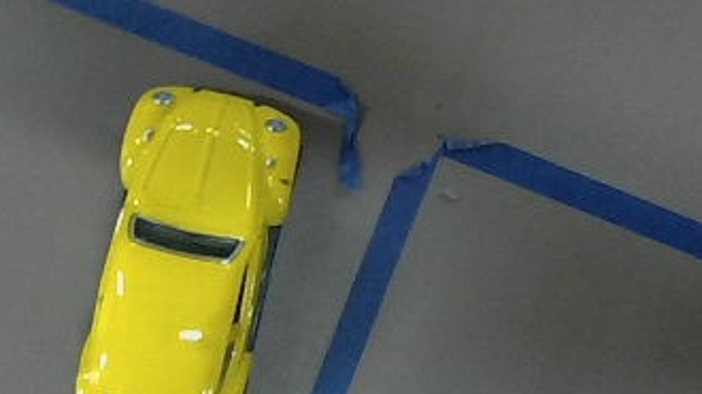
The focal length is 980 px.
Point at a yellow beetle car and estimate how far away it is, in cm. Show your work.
Position in the image: (207, 158)
Endpoints: (107, 261), (263, 292)
Size in the image = sqrt((263 - 107)^2 + (292 - 261)^2) = 159 px
True size ≈ 3.7 cm
Distance from the camera = focal length * true size / size in the image = 980 * 3.7 / 159 = 22.8 cm
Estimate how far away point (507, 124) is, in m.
0.25
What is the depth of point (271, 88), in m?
0.25
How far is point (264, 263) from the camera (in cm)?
24.4
